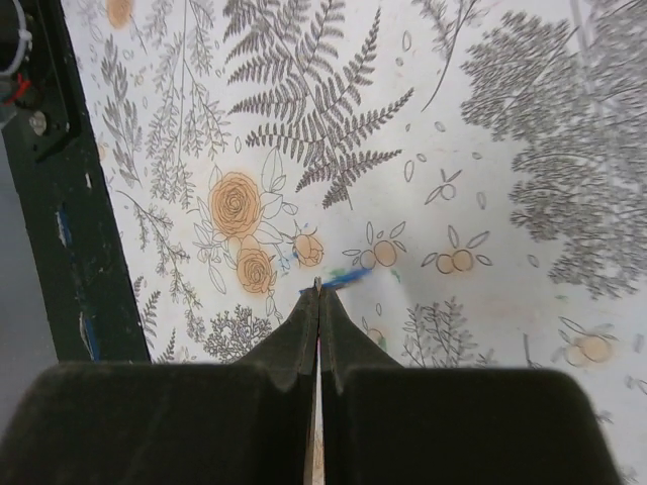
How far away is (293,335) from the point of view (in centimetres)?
9.5

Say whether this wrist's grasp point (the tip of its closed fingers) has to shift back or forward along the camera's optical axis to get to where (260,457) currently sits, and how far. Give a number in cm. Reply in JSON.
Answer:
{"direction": "back", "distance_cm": 11.2}

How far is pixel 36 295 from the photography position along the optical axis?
362 millimetres

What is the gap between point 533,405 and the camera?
0.103 ft

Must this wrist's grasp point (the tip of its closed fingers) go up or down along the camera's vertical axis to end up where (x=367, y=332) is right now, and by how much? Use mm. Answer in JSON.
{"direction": "down", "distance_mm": 25}

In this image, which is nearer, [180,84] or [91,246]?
[180,84]

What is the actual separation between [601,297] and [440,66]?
118 millimetres

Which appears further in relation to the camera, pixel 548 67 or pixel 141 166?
pixel 141 166

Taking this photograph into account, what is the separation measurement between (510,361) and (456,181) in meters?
0.082

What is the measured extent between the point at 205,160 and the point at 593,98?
0.665 ft

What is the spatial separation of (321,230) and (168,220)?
11.9cm

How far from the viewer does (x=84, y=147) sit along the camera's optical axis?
0.317m

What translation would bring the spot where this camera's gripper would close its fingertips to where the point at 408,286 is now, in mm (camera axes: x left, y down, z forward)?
(-42, 0, 42)

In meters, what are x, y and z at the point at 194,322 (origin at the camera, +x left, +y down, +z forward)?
(0.086, 0.050, 0.263)

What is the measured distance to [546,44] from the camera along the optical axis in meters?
0.157

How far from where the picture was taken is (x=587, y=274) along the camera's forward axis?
155 millimetres

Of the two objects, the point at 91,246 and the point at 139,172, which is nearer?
the point at 139,172

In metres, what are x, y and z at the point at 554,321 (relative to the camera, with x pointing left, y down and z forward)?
(-0.095, 0.031, 0.162)

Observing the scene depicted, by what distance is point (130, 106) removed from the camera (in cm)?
27.9

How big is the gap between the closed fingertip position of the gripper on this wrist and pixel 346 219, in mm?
66

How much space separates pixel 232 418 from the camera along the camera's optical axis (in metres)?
0.031

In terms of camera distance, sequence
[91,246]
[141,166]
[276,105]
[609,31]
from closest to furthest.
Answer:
[609,31], [276,105], [141,166], [91,246]

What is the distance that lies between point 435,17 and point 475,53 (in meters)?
0.026

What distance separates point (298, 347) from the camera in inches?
3.48

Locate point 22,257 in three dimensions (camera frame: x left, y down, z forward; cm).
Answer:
(28.3, 1.0, 36.9)

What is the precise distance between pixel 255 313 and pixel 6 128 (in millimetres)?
324

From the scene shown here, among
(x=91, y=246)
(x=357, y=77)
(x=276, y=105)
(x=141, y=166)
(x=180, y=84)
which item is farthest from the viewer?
(x=91, y=246)
